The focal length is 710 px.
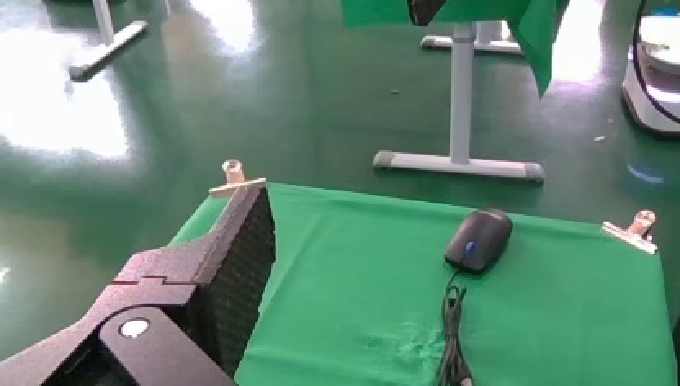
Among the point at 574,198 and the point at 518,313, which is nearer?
the point at 518,313

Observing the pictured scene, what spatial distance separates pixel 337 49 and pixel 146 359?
298.3cm

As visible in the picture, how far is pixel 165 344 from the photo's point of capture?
107mm

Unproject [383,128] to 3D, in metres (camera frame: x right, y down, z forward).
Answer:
(0.157, -0.226, 2.488)

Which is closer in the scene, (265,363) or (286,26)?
(265,363)

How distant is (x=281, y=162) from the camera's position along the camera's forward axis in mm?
2341

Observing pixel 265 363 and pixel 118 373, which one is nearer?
pixel 118 373

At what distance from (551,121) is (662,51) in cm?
46.6

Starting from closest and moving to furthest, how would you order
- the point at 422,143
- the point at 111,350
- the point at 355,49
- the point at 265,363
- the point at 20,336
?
the point at 111,350
the point at 265,363
the point at 20,336
the point at 422,143
the point at 355,49

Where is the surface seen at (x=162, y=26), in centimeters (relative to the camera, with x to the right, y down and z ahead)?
(-76.7, -73.7, 329.2)

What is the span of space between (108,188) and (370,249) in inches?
62.12

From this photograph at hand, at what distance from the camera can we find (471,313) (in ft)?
2.50

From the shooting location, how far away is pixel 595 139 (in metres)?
2.33

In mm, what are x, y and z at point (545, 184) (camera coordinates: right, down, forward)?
(634, -27, 2132)

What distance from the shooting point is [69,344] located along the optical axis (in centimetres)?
11.3

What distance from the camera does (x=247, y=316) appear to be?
0.477 feet

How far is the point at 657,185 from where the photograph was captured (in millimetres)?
2105

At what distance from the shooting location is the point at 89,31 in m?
3.25

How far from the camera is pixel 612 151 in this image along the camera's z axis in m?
2.28

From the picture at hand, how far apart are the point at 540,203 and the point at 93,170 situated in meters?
1.38

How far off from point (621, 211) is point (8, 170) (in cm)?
187.0

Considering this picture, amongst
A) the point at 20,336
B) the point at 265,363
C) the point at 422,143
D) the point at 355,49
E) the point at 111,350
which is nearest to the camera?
the point at 111,350
